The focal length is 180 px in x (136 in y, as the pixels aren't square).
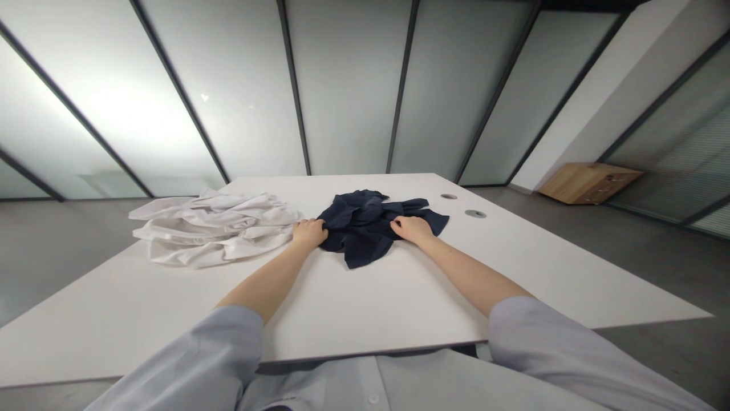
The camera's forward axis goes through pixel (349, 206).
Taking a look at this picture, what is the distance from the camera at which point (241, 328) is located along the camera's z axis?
0.236 meters

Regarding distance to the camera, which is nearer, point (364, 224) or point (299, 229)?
point (299, 229)

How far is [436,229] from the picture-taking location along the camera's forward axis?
0.554m

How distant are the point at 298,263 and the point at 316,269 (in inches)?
1.93

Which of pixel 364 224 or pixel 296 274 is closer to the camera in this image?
pixel 296 274

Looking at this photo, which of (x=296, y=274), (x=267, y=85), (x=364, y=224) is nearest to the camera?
(x=296, y=274)

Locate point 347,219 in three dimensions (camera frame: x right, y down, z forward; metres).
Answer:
(-0.005, 0.055, 0.553)

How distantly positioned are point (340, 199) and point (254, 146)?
6.092 ft

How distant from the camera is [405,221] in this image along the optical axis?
486 mm

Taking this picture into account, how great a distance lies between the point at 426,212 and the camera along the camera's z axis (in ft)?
2.102

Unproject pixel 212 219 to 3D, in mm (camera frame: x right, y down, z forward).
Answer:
(-323, 40, 418)

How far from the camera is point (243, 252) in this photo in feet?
1.457

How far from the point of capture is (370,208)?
587mm

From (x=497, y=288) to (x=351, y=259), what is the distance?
27.4 cm

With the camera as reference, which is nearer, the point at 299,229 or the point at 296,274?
the point at 296,274

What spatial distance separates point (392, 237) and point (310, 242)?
22.8 cm

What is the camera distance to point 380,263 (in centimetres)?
42.4

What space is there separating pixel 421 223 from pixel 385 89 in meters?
1.968

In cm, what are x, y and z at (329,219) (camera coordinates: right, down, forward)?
(-6.4, 5.6, 56.9)

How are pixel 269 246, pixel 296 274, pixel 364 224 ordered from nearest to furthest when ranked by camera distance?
1. pixel 296 274
2. pixel 269 246
3. pixel 364 224

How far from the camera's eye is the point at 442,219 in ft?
1.960

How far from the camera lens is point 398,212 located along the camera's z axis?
59.4 centimetres

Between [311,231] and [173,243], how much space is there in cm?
36.8
